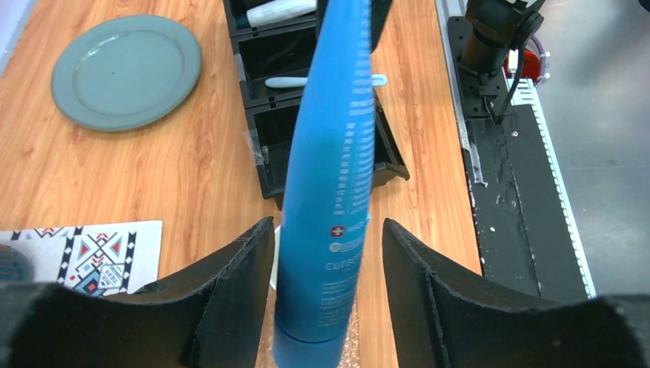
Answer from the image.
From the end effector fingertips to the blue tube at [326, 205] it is 0.061 m.
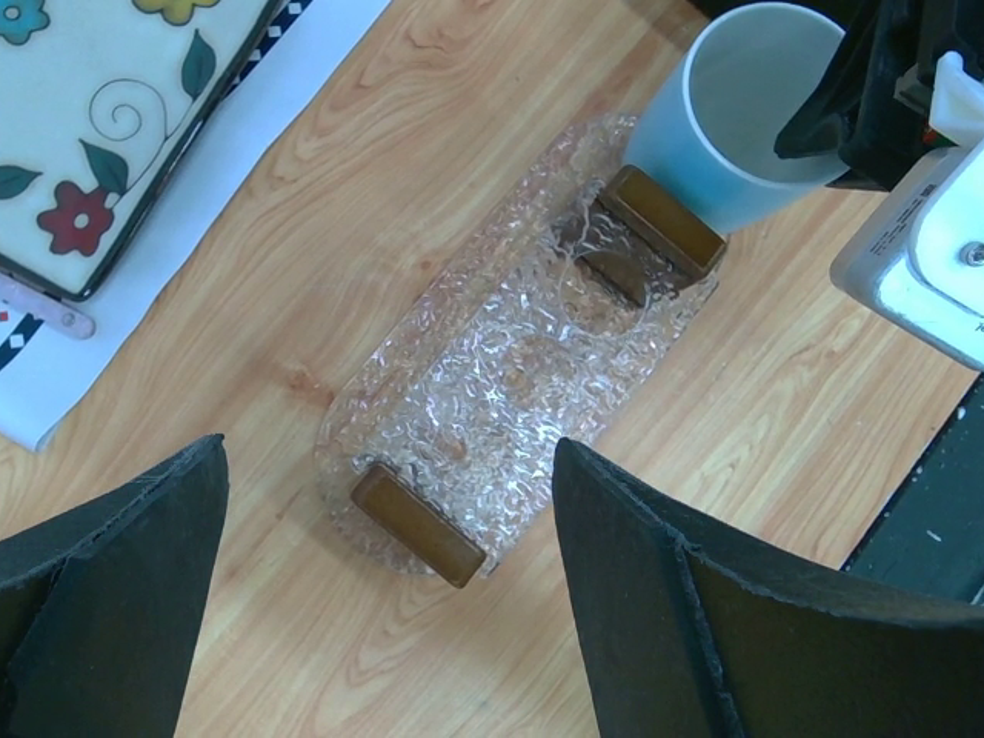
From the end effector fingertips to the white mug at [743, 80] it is 0.275 m.
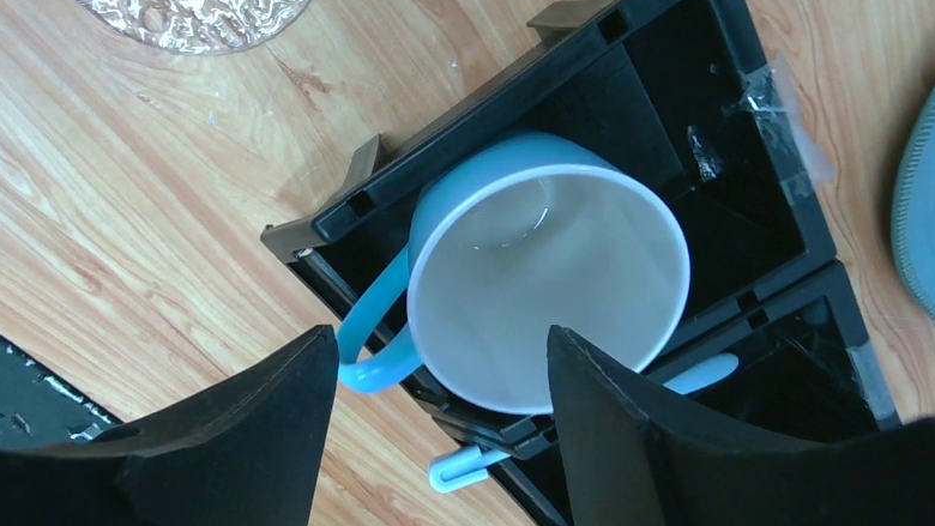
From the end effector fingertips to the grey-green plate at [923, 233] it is 0.267 m.
